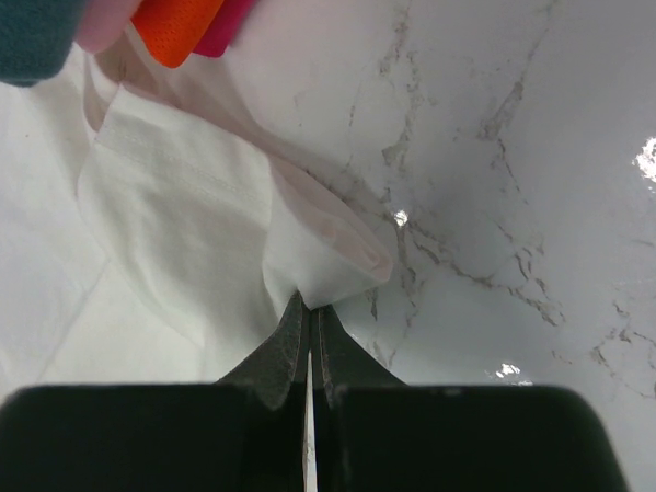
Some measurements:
Q: How far off is pixel 45,100 from whoever took this picture, in metres?
A: ~0.182 m.
Q: How far off is pixel 415,345 from whoever took this picture, in metres?
A: ~0.141 m.
Q: How far off is pixel 444,136 from whoever took this picture, in metres?
A: ~0.117 m.
Q: How far off is pixel 352,36 from whoever took this picture, in metres?
A: ~0.120 m.
Q: How far off is pixel 8,248 from whoever took this picture, in metres?
A: ~0.243 m.
Q: How far off is pixel 530,89 from whoever took this picture, in metres?
A: ~0.104 m.
Q: How far off is pixel 144,227 from whoever took this picture, in metres?
A: ~0.165 m.
